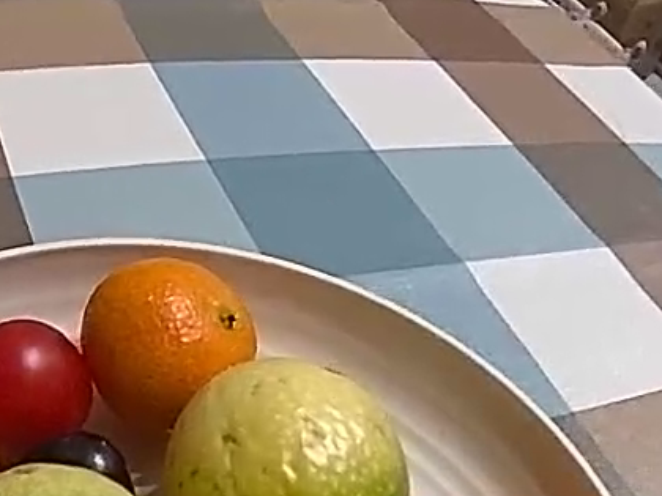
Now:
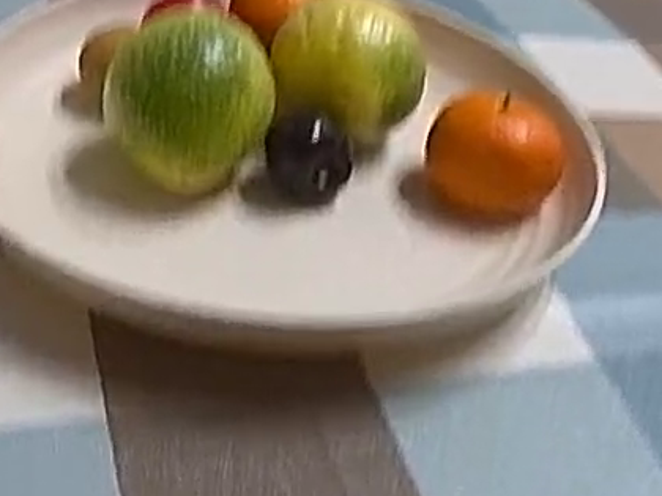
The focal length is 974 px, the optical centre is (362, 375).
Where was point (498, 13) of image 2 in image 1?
[434, 215]
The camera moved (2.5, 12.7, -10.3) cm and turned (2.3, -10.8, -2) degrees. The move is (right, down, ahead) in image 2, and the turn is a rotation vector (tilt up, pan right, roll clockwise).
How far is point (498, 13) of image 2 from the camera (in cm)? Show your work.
Match in image 1: (434, 215)
Lens distortion: too large to triangulate
Depth by eye ≈ 42.2 cm
